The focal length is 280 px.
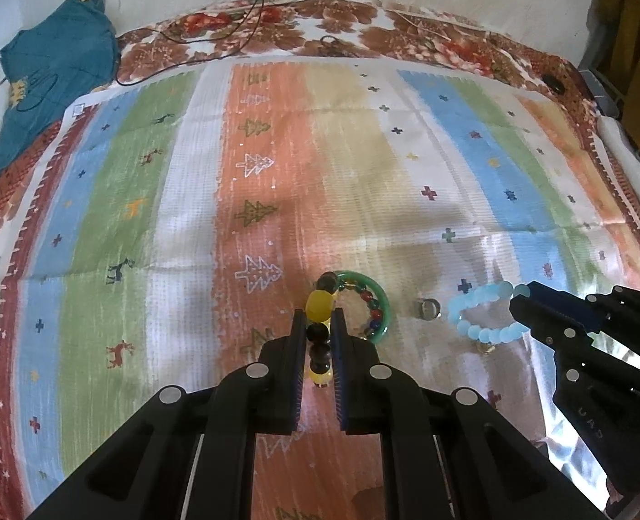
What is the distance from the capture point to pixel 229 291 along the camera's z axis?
0.232 metres

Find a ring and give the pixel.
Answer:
(435, 309)

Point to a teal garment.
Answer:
(53, 73)

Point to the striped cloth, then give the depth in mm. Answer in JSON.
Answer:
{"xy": [203, 187], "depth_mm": 279}

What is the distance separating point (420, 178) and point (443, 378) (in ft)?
0.717

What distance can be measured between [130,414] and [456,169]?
0.442 meters

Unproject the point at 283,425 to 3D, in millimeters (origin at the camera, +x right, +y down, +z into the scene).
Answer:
(-9, 43, 63)

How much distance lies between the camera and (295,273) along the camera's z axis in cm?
24.5

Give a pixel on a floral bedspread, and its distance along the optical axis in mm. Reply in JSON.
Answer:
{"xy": [344, 31], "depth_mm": 494}

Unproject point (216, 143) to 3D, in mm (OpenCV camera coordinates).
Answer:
(-128, -142, 308)

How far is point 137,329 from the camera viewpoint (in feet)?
0.668

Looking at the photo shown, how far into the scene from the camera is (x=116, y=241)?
0.784ft

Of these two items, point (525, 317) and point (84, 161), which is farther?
point (84, 161)

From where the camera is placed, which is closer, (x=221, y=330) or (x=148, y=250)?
(x=221, y=330)

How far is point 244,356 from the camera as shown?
0.677 ft

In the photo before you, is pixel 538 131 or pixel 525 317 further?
pixel 538 131

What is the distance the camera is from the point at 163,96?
0.360m

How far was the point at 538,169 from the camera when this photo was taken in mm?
352

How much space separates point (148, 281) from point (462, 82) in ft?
2.181

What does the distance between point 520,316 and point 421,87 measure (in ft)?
1.504

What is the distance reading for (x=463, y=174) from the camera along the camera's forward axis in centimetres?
31.5
